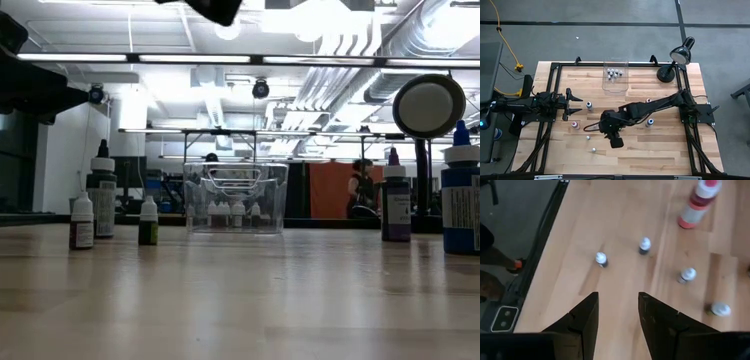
The tiny bottles at pixel (601, 259) has a depth from the camera of 28 centimeters.
To center on the tiny bottles at pixel (601, 259), the arm must translate left.
